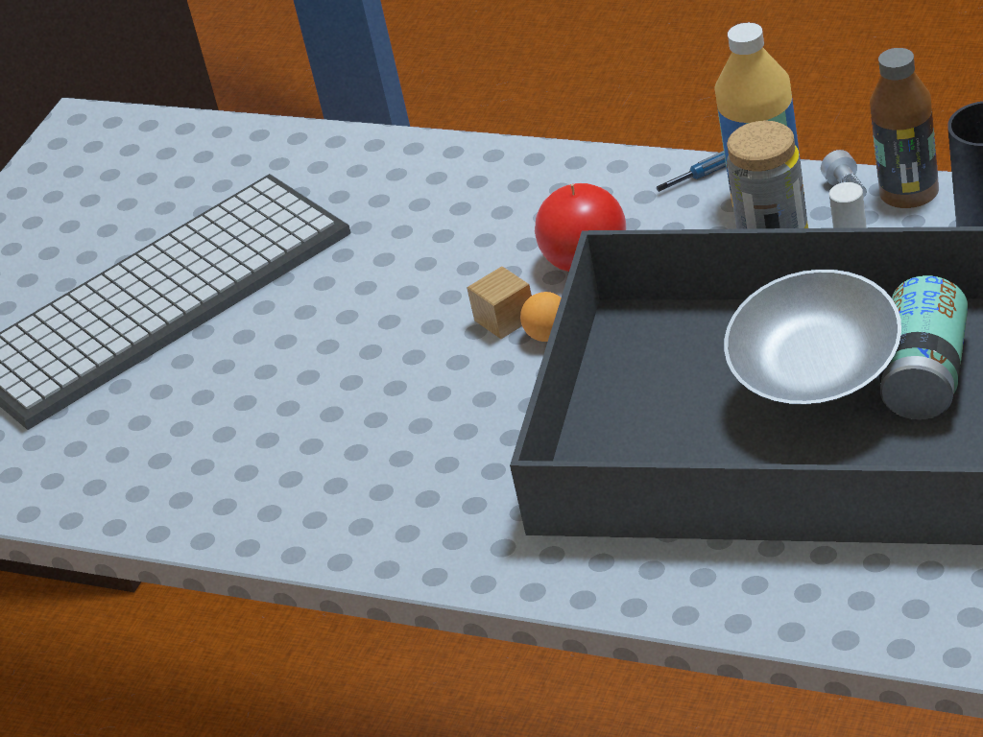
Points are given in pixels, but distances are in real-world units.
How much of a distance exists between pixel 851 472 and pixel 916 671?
162 millimetres

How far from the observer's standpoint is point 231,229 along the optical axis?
100.27 inches

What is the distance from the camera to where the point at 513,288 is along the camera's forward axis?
7.758 feet

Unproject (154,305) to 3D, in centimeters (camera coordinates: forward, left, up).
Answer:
(247.6, 30.5, 5.7)

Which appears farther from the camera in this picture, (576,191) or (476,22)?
(476,22)

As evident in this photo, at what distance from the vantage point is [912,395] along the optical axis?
7.137 ft

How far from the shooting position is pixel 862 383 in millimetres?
2165

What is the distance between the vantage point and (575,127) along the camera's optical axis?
393.2 cm

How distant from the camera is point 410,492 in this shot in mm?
2242

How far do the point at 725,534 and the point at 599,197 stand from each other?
393 mm

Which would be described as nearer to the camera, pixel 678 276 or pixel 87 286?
pixel 678 276

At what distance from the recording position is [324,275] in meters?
2.494

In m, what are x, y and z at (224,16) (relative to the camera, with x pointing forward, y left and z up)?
(4.343, 0.424, 0.558)

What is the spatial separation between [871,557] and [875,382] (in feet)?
0.664

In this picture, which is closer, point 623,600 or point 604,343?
point 623,600

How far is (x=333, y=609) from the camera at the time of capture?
2.187 m

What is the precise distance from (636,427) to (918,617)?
324mm

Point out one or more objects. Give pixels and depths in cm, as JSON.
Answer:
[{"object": "bottle", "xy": [903, 132], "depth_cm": 236.7}, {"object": "jar", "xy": [766, 178], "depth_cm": 231.3}]
